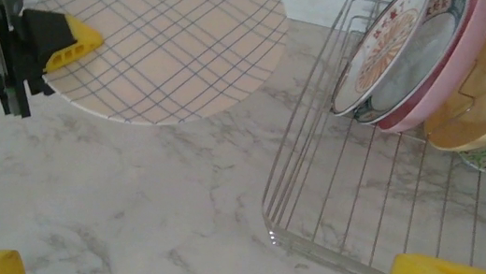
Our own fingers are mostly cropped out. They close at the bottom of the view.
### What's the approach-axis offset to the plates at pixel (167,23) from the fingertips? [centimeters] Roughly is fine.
Something like 31 cm.

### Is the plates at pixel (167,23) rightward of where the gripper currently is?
No

